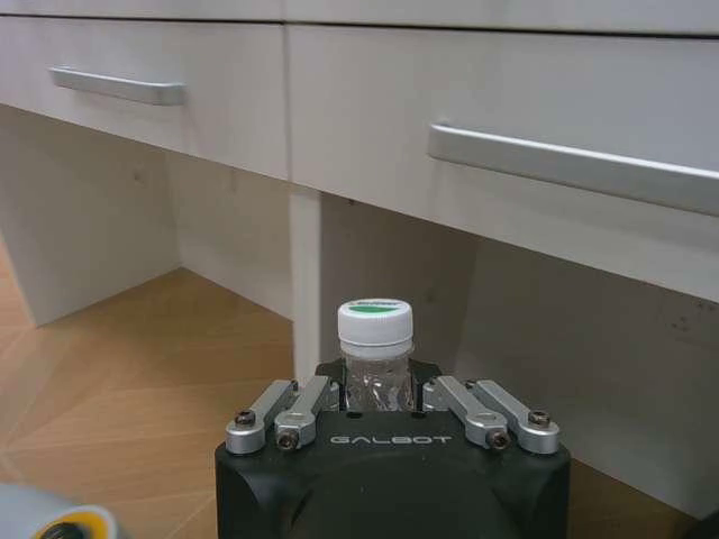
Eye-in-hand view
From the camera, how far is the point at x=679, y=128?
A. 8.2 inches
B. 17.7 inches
A
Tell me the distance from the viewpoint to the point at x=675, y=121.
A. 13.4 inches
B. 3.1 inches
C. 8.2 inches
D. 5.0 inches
C
